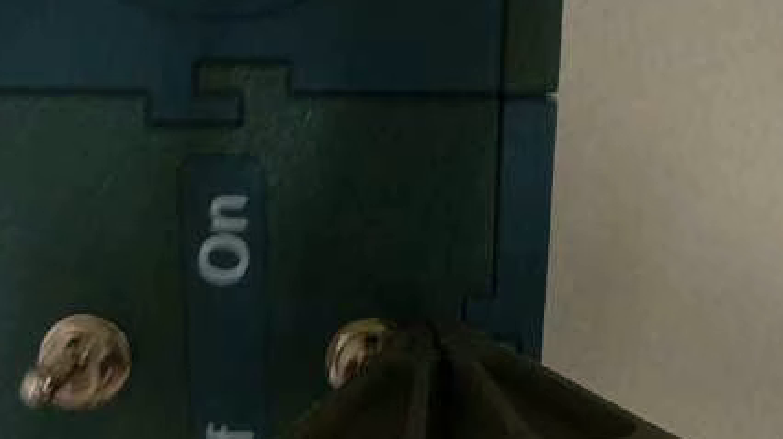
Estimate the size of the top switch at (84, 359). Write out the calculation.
Real size ≈ 1.9 cm
Edges: (61, 409), (104, 318)
Size in pixels = √((104 - 61)² + (409 - 318)²) = 101 px
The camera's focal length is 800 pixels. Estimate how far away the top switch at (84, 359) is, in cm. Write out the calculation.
Depth = focal length × real size / size in pixels = 800 × 1.9 / 101 = 15.0 cm
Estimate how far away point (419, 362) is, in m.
0.115
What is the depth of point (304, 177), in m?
0.142
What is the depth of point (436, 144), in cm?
14.1
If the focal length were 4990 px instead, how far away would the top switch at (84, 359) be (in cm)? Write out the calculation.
Depth = focal length × real size / size in pixels = 4990 × 1.9 / 101 = 93.9 cm
